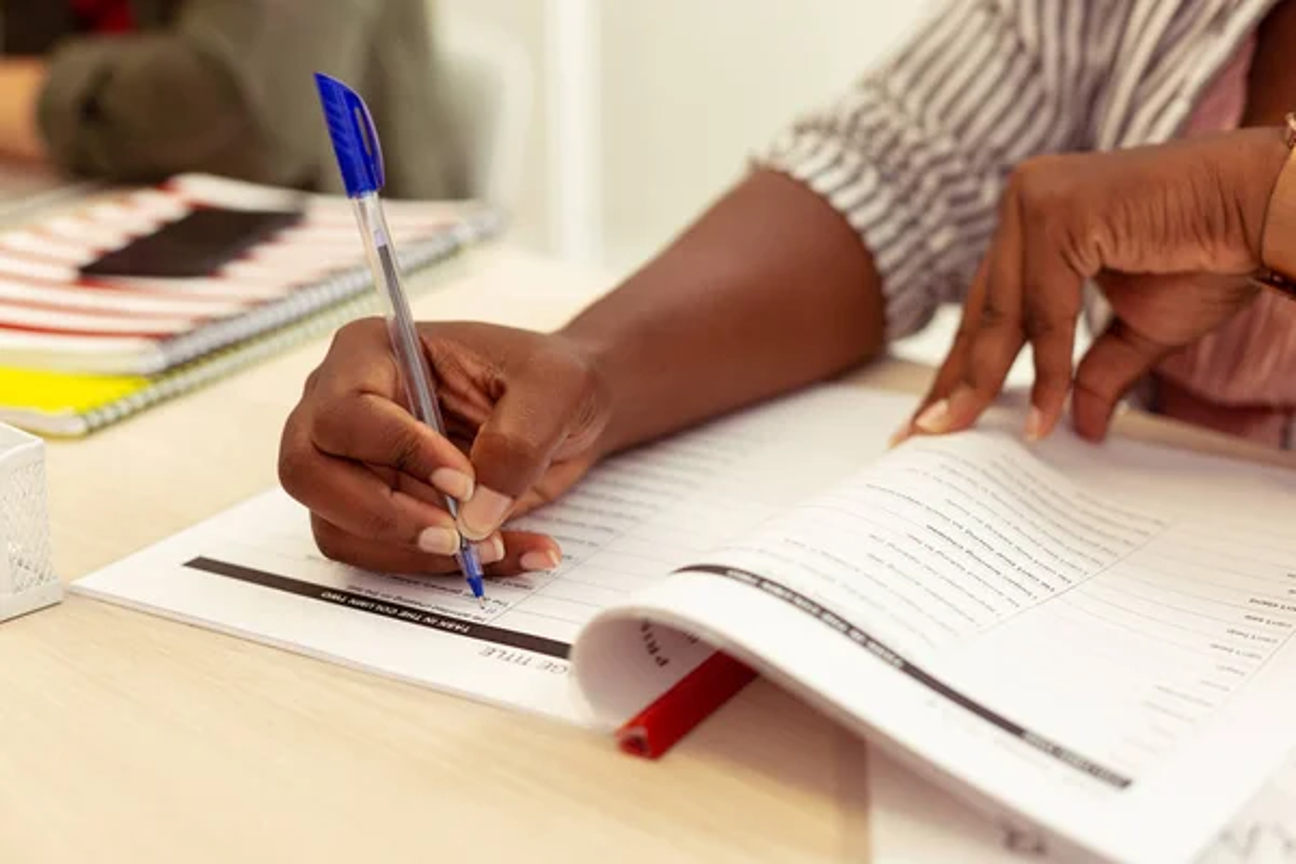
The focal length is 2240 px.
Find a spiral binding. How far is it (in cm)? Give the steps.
Position in the image: (281, 325)
Opposite edges: (83, 420), (502, 217)
Span in the image = sqrt((502 - 83)^2 + (420 - 217)^2) = 466 px
True span: about 17.0 cm
Depth = focal length * true span / span in the image = 2240 * 17.0 / 466 = 81.7 cm
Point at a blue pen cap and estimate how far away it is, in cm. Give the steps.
Position in the image: (351, 137)
Opposite edges: (331, 76), (370, 191)
Span in the image = sqrt((370 - 331)^2 + (191 - 76)^2) = 121 px
True span: about 3.1 cm
Depth = focal length * true span / span in the image = 2240 * 3.1 / 121 = 57.4 cm
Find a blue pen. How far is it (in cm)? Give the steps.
Position in the image: (385, 268)
Opposite edges: (333, 78), (484, 605)
Span in the image = sqrt((484 - 333)^2 + (605 - 78)^2) = 548 px
True span: about 14.5 cm
Depth = focal length * true span / span in the image = 2240 * 14.5 / 548 = 59.3 cm
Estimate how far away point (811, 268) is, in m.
0.787
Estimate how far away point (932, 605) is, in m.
0.555
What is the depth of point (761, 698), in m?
0.563
